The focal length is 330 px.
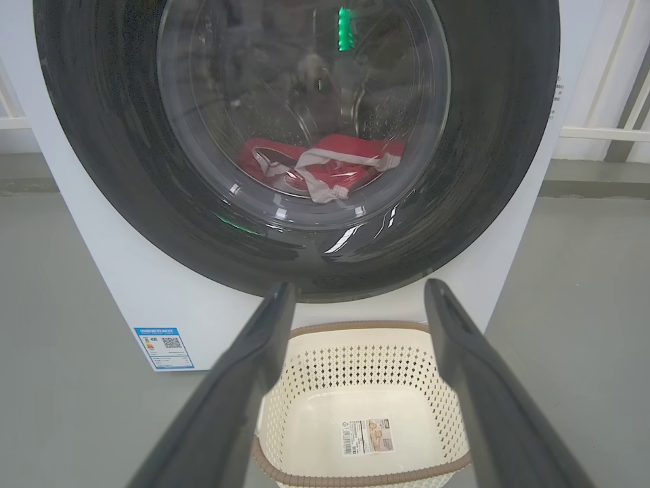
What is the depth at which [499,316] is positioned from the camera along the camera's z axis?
2.345 ft

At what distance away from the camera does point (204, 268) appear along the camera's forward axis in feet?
1.43

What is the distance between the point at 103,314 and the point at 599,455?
3.250 feet

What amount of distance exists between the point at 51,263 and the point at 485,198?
1.04 meters

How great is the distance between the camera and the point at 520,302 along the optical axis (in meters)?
0.75

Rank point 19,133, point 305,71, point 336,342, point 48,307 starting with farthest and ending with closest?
1. point 19,133
2. point 48,307
3. point 336,342
4. point 305,71

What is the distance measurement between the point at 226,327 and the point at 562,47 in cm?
58.9

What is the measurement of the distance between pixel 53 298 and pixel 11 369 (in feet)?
0.63

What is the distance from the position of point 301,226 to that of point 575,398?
0.58 m

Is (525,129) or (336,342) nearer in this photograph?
(525,129)

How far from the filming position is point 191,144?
1.305ft

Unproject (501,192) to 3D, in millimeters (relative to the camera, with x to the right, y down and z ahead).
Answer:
(200, -58, 358)

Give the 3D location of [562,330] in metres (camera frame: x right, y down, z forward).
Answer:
(0.519, 0.191, 0.676)

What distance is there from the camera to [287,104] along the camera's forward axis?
1.506ft

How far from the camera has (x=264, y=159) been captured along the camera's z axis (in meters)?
0.51

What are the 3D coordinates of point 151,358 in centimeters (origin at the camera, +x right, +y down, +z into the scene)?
(-30.7, 20.4, 62.0)

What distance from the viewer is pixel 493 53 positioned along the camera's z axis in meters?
0.28

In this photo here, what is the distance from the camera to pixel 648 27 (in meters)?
0.99

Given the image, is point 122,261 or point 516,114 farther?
point 122,261

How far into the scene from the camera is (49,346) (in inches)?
28.58

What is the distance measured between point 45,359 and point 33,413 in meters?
0.12

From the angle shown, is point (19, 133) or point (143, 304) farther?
point (19, 133)

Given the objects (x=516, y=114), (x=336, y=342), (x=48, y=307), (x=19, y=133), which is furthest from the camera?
(x=19, y=133)
